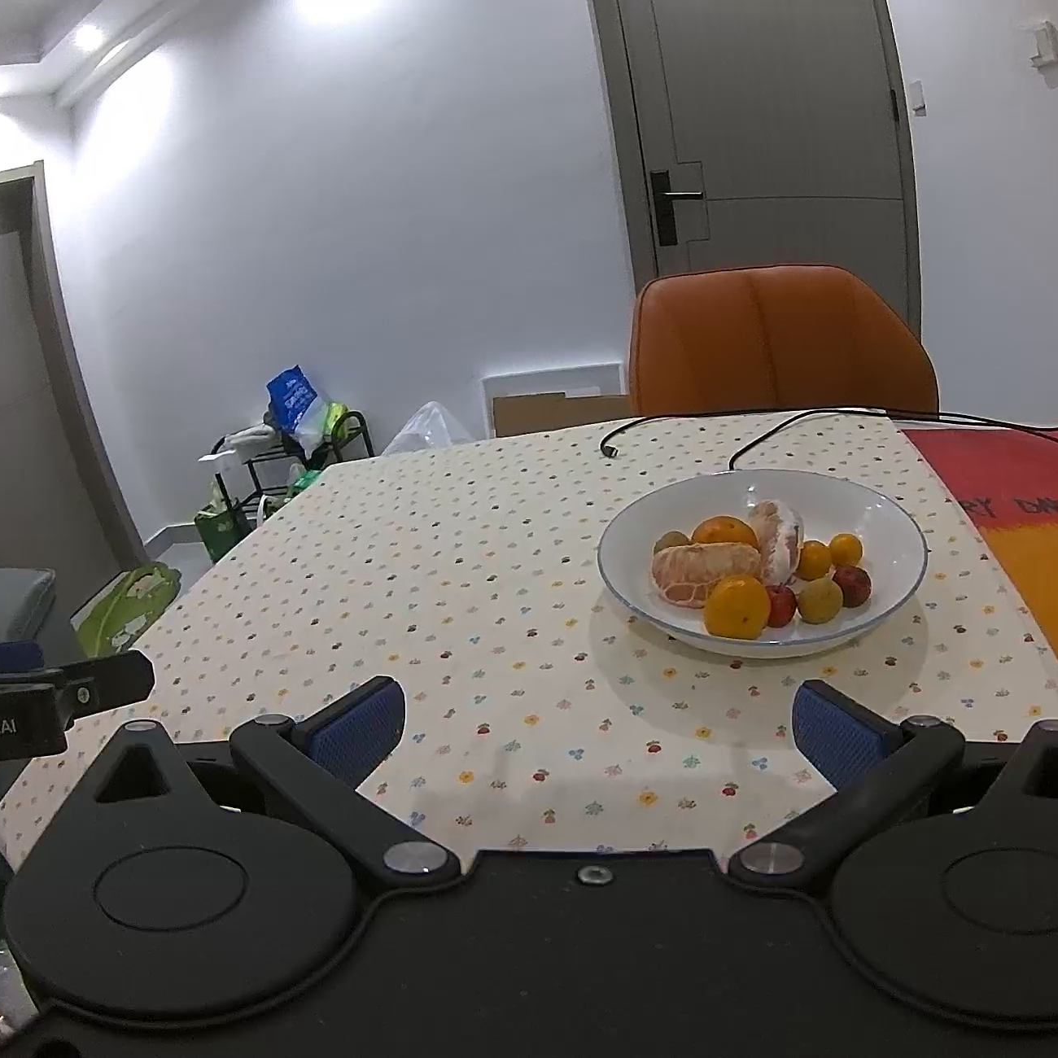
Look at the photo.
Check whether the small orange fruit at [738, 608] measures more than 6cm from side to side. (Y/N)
N
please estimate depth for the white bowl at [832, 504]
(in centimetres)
Maybe 41.5cm.
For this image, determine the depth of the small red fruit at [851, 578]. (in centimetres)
About 33.8cm.
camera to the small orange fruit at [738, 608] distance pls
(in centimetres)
Looks like 31.5cm.
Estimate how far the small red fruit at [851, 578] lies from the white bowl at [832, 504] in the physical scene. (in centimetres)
I'd say 9.3cm.
